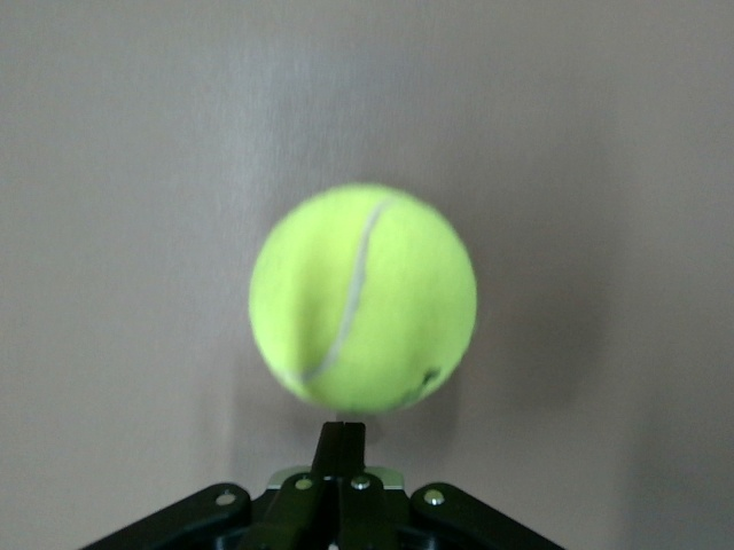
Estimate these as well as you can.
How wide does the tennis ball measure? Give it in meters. 0.067
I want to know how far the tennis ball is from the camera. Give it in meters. 0.121
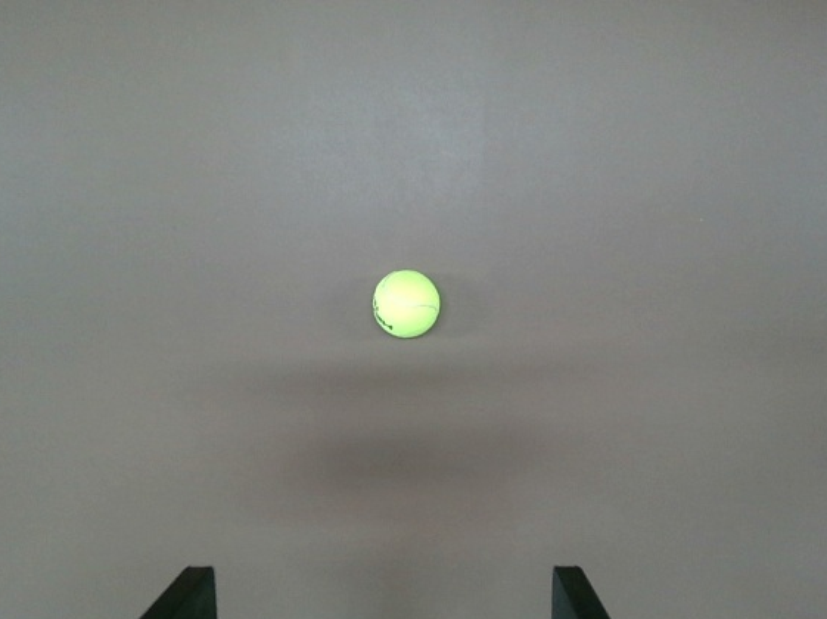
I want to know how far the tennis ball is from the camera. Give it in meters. 0.533
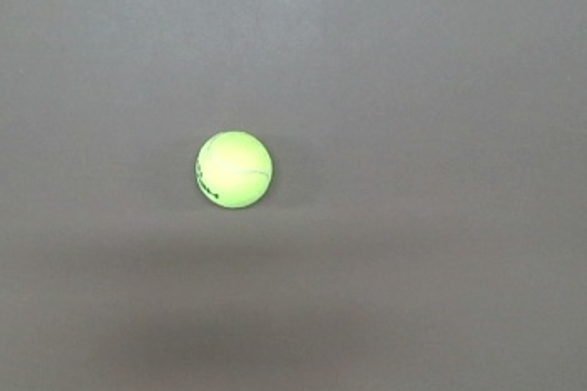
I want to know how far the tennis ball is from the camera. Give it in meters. 0.534
